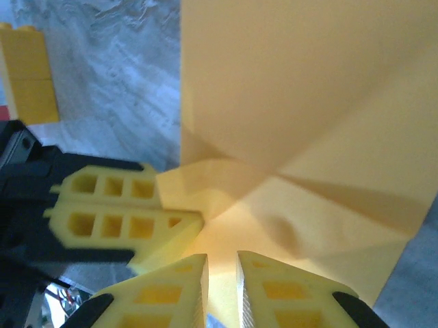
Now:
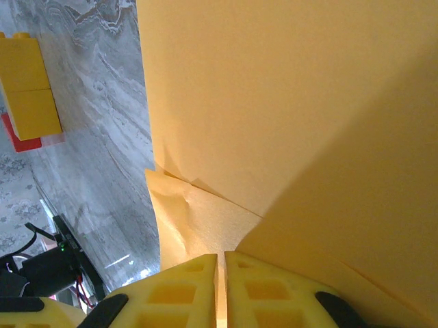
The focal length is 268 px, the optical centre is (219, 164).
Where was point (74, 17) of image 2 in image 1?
[93, 13]
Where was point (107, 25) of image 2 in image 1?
[130, 20]
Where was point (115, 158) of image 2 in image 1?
[122, 137]
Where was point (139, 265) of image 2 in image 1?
hidden
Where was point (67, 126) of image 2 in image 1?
[67, 115]
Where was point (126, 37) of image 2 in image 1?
[149, 30]
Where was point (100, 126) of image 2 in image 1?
[108, 109]
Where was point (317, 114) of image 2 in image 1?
[302, 79]
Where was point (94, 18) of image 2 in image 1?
[115, 14]
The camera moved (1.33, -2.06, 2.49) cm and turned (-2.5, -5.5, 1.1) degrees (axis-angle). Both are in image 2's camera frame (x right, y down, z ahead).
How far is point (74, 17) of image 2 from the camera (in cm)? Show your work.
Same point in image 1: (93, 13)
Lens distortion: small
Corrected for the turn = (93, 13) rotated by (2.5, 5.5, -1.1) degrees = (118, 6)
Disparity in x = 118 - 74 = 44 px
Pixels from centre = 118 - 219 = -101 px
Depth = (focal length * move right - pixels from centre * move ahead) / disparity = (268 * 1.33 - (-101) * 2.49) / 44 = (356.44 - (-251.49)) / 44 = 607.93 / 44 = 13.8 cm
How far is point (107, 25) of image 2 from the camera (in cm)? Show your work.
Same point in image 1: (130, 20)
Lens distortion: small
Corrected for the turn = (130, 20) rotated by (2.5, 5.5, -1.1) degrees = (153, 10)
Disparity in x = 153 - 107 = 46 px
Pixels from centre = 153 - 219 = -66 px
Depth = (focal length * move right - pixels from centre * move ahead) / disparity = (268 * 1.33 - (-66) * 2.49) / 46 = (356.44 - (-164.34)) / 46 = 520.78 / 46 = 11.3 cm
